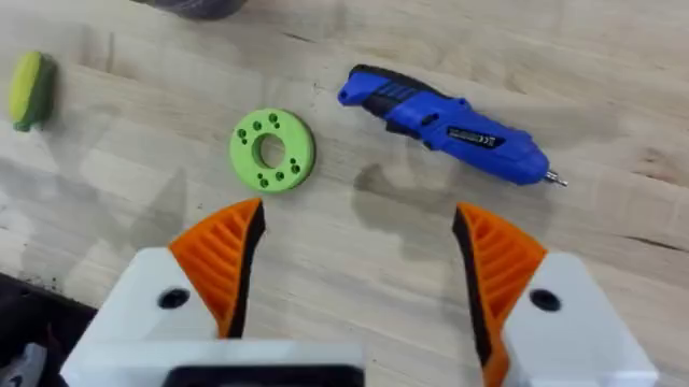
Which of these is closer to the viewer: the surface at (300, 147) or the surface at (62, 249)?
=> The surface at (300, 147)
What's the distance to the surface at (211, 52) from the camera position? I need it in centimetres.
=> 43.7 cm
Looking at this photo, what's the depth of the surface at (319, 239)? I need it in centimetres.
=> 45.6 cm
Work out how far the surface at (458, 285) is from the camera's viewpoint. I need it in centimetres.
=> 45.1 cm
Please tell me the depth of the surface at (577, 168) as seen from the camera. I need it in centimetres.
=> 42.4 cm
